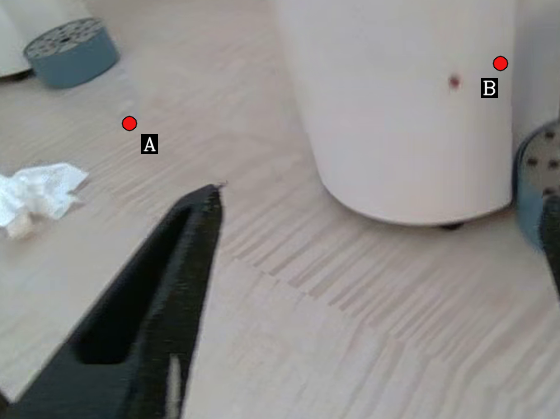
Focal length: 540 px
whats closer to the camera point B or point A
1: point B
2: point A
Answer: 1
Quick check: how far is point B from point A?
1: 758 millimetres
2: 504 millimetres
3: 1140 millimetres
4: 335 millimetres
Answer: 2
